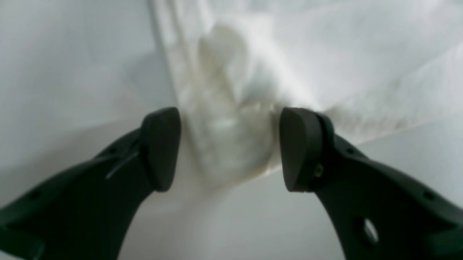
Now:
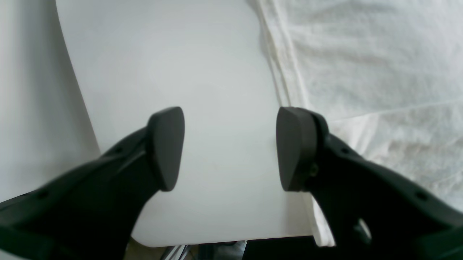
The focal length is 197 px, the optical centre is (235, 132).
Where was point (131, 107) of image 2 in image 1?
out of view
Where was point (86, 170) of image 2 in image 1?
on the gripper
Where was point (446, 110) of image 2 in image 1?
[425, 161]
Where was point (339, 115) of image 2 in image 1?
hidden
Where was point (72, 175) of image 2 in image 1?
on the gripper
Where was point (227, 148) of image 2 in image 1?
hidden
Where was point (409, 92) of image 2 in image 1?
[388, 135]
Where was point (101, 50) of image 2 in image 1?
out of view
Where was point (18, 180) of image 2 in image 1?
out of view
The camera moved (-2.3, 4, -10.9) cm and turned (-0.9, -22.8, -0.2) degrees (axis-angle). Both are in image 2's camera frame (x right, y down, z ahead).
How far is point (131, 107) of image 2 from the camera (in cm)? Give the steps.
In image 1: out of view, so can't triangulate
Depth ≈ 29.5 cm
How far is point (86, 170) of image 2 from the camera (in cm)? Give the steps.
In image 1: it moves with the camera, so can't triangulate
Depth ≈ 6.1 cm
